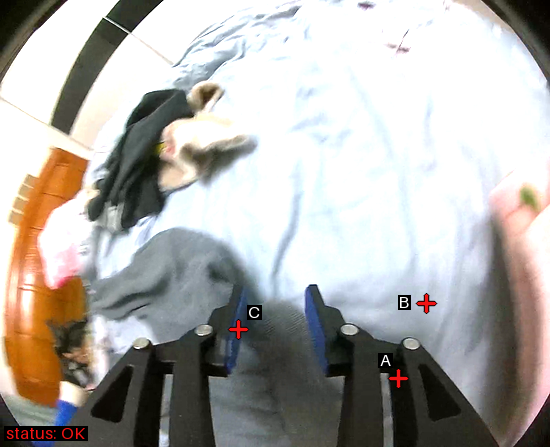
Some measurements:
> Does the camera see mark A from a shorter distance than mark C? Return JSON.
{"estimate": true}
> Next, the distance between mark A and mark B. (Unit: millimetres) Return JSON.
{"estimate_mm": 87}
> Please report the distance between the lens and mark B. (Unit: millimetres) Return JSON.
{"estimate_mm": 117}
